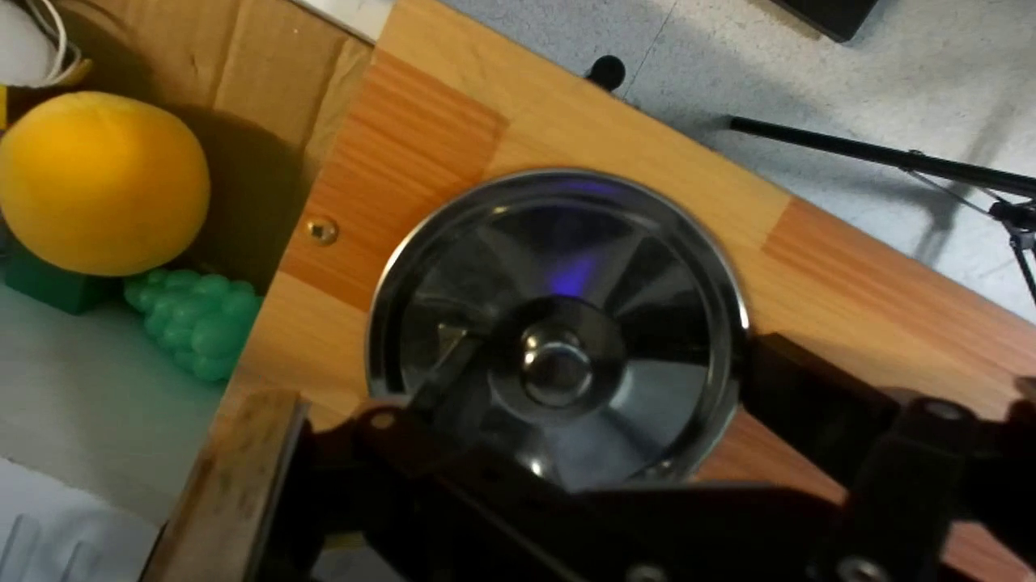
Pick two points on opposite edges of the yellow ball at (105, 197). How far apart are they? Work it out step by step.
True span ≈ 6.6 cm
Edges: (105, 93), (105, 276)
Span in pixels = 276 - 93 = 183 px
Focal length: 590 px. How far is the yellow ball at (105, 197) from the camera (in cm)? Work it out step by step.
Depth = focal length · true span / span in pixels = 590 · 6.6 / 183 = 21.3 cm
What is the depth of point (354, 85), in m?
0.23
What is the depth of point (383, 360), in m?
0.16
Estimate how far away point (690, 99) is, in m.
0.73
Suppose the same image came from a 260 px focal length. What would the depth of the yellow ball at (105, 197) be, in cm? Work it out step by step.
Depth = focal length · true span / span in pixels = 260 · 6.6 / 183 = 9.4 cm
